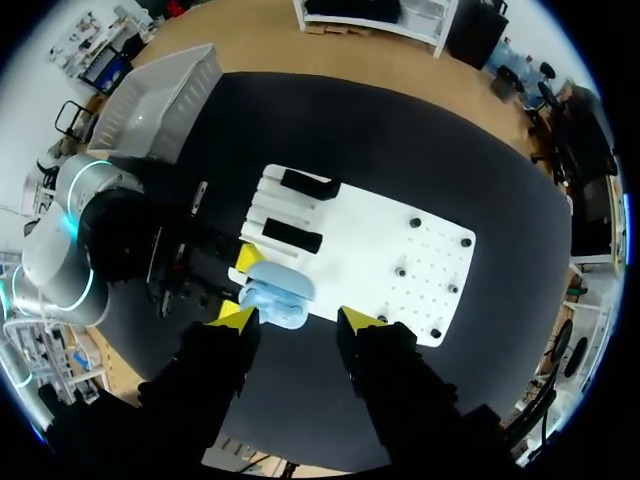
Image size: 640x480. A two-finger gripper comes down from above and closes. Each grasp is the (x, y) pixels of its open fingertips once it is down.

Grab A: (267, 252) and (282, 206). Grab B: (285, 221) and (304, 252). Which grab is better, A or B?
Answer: A

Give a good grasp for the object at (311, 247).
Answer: [[288, 254], [300, 219]]

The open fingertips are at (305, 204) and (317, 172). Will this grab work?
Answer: Yes

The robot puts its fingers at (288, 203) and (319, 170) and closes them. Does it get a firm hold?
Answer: Yes

